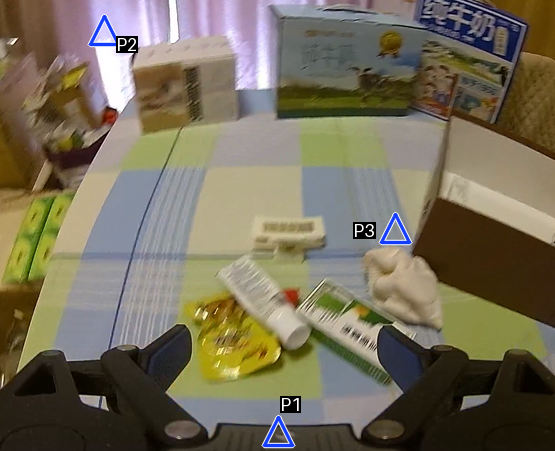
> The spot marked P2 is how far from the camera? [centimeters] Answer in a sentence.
The spot marked P2 sits 123.1 centimeters from the camera.
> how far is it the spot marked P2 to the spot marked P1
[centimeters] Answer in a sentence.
Measured in 3D, the distance from the spot marked P2 to the spot marked P1 is 168.0 centimeters.
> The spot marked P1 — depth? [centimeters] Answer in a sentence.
The spot marked P1 lies at roughly 5.8 centimeters from the camera.
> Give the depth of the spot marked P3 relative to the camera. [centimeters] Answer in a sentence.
In this image, the depth of the spot marked P3 is roughly 44.8 centimeters.
